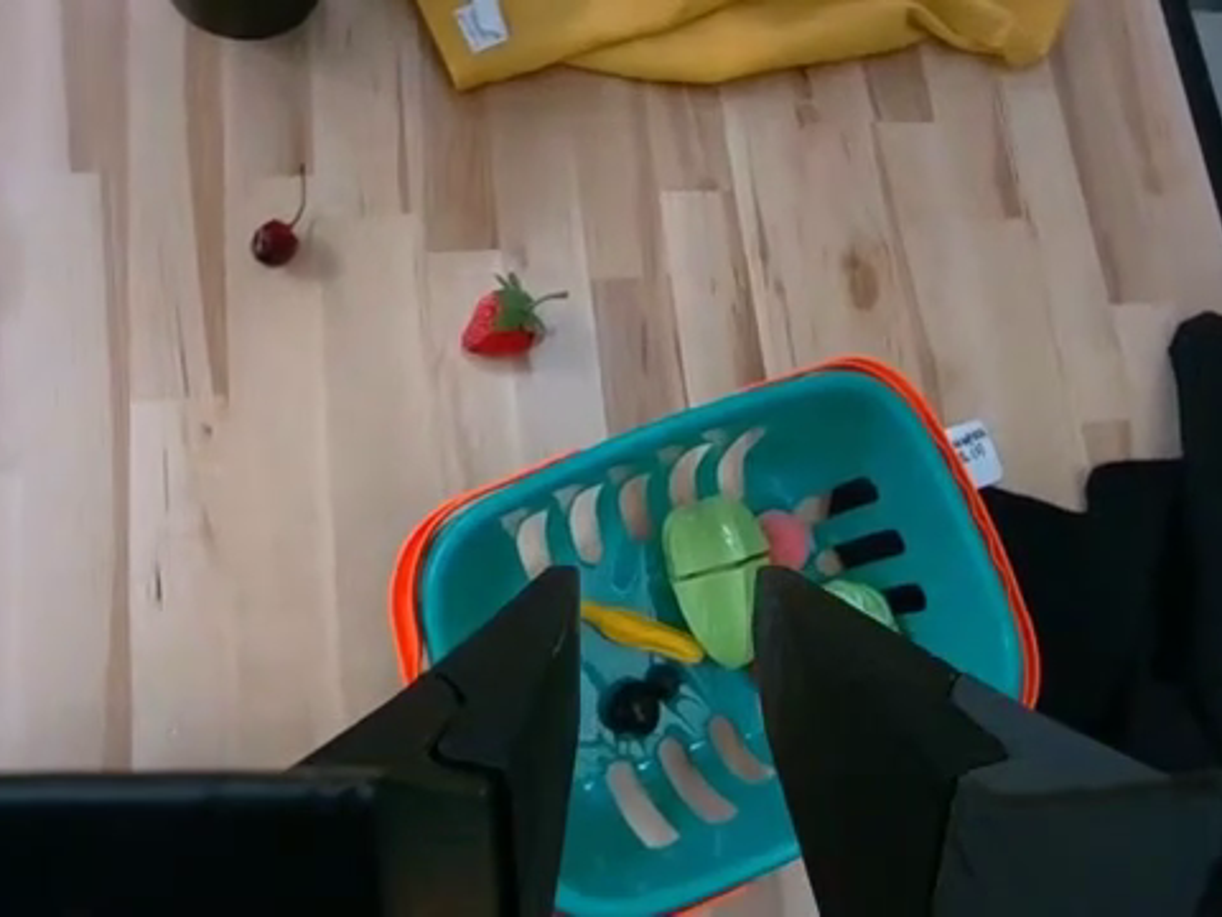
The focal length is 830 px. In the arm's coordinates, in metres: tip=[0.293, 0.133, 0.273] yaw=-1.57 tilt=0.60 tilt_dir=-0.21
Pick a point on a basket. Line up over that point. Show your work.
Basket: pixel (678, 811)
Spot straight below the gripper: (545, 650)
Error right in the picture ≈ 0.056 m
Error up in the picture ≈ -0.068 m
Picture right, in the arm's axes = (cos(yaw), sin(yaw)) = (cos(-1.57), sin(-1.57)) = (0.001, -1.000)
Picture up, in the arm's axes = (-sin(yaw), cos(yaw)) = (1.000, 0.001)
Move = error right · picture right + error up · picture up = 0.056 · (0.001, -1.000) + (-0.068) · (1.000, 0.001) = (-0.068, -0.056) m
Goal = tip + move = (0.293, 0.133) + (-0.068, -0.056) = (0.225, 0.077) m
Length of the move = √((-0.068)² + (-0.056)²) = 0.088 m
Lined up before moving (within 0.02 m)? 0.088 ≥ 0.02, so no
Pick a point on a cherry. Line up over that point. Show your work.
Cherry: pixel (276, 243)
Spot straight below the gripper: (545, 650)
Error right in the picture ≈ -0.134 m
Error up in the picture ≈ 0.188 m
Picture right, in the arm's axes = (cos(yaw), sin(yaw)) = (cos(-1.57), sin(-1.57)) = (0.001, -1.000)
Picture up, in the arm's axes = (-sin(yaw), cos(yaw)) = (1.000, 0.001)
Move = error right · picture right + error up · picture up = -0.134 · (0.001, -1.000) + 0.188 · (1.000, 0.001) = (0.188, 0.134) m
Goal = tip + move = (0.293, 0.133) + (0.188, 0.134) = (0.481, 0.267) m
Length of the move = √(0.188² + 0.134²) = 0.231 m
Lined up before moving (within 0.02 m)? 0.231 ≥ 0.02, so no
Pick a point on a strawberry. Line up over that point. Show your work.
Strawberry: pixel (502, 332)
Spot straight below the gripper: (545, 650)
Error right in the picture ≈ -0.025 m
Error up in the picture ≈ 0.146 m
Picture right, in the arm's axes = (cos(yaw), sin(yaw)) = (cos(-1.57), sin(-1.57)) = (0.001, -1.000)
Picture up, in the arm's axes = (-sin(yaw), cos(yaw)) = (1.000, 0.001)
Move = error right · picture right + error up · picture up = -0.025 · (0.001, -1.000) + 0.146 · (1.000, 0.001) = (0.146, 0.025) m
Goal = tip + move = (0.293, 0.133) + (0.146, 0.025) = (0.439, 0.158) m
Length of the move = √(0.146² + 0.025²) = 0.148 m
Lined up before moving (within 0.02 m)? 0.148 ≥ 0.02, so no
